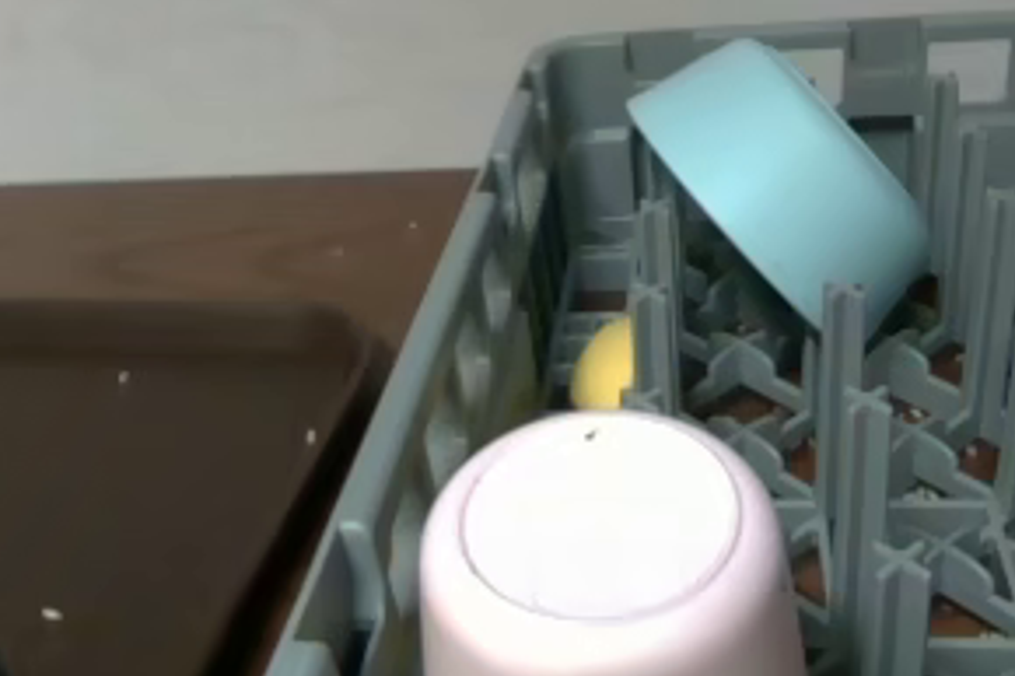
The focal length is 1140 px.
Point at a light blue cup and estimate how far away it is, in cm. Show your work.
Pixel: (803, 201)
Opposite edges: (684, 66), (894, 301)
Size in the image = sqrt((894 - 684)**2 + (301 - 66)**2) = 315 px
Physical size ~ 10.3 cm
Distance from the camera = focal length * physical size / size in the image = 1140 * 10.3 / 315 = 37.3 cm
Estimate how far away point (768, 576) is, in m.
0.169
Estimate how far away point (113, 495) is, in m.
0.402
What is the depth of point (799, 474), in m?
0.376
